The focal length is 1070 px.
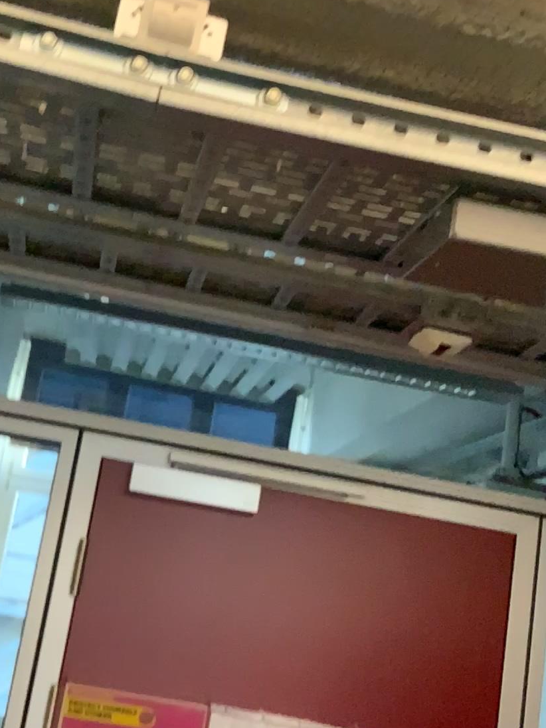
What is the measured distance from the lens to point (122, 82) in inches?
45.7

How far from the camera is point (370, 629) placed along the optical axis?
228 centimetres

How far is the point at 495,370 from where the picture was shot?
1875mm

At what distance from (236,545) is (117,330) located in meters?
1.35

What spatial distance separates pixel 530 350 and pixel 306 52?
2.30ft

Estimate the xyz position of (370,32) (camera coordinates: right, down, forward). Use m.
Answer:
(0.12, -0.40, 1.30)

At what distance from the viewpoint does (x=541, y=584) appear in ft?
7.84

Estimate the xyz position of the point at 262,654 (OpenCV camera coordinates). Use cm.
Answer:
(-2, 61, 223)

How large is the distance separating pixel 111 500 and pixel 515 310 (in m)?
1.02

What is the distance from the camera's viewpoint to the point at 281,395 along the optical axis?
11.5ft

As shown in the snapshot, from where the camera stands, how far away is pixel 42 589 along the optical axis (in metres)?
2.17

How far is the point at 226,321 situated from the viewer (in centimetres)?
190

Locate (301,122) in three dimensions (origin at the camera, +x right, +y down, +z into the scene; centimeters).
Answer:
(3, -27, 120)

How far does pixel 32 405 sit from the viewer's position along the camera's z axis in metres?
2.40

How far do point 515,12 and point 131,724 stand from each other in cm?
155

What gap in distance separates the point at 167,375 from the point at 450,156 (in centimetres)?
230

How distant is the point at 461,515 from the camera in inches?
94.1

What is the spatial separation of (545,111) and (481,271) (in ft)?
0.71
